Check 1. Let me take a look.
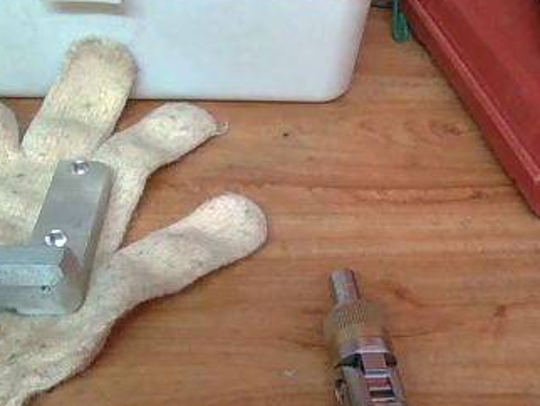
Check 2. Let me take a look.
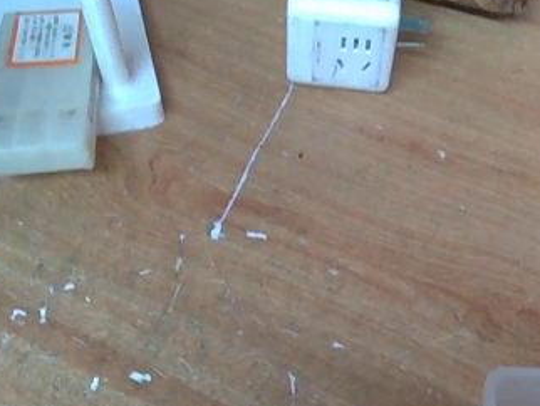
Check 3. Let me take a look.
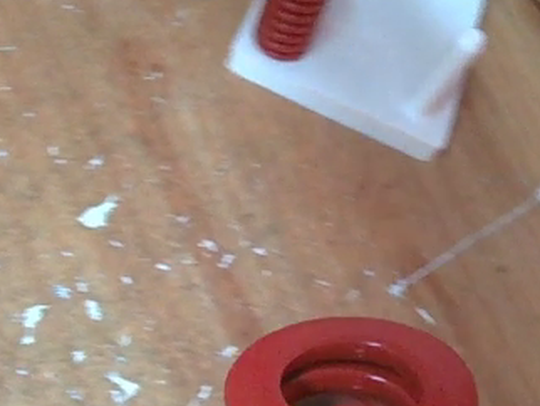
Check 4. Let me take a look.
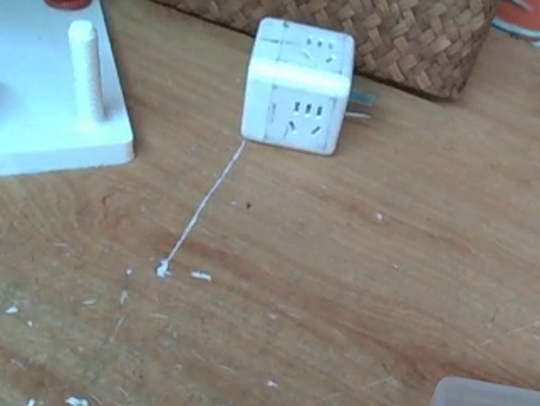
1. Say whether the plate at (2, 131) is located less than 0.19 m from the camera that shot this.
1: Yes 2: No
2
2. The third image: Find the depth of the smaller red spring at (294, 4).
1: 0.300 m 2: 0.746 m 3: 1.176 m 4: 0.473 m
1
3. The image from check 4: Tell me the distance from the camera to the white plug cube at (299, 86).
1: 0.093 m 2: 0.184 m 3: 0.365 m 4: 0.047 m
3
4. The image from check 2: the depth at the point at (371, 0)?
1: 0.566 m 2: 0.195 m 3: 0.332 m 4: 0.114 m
3
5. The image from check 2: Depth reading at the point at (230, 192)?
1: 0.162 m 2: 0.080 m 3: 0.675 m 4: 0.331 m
4
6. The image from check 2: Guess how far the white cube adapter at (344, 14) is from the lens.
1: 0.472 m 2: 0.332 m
2
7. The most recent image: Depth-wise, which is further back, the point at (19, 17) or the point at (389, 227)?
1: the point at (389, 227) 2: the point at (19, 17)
2
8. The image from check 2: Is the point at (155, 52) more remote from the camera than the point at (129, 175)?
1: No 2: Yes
2
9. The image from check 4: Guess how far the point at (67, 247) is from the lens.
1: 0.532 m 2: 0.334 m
2
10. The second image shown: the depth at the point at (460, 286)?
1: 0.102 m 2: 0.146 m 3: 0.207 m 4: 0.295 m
4
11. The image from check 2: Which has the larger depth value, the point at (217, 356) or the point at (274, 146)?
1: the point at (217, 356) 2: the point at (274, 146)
2
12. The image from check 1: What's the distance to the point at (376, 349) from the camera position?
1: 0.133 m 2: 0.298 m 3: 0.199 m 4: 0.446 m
3
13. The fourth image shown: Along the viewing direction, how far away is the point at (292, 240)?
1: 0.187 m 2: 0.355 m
2
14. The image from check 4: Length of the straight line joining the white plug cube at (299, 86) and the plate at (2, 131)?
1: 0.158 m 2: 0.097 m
1
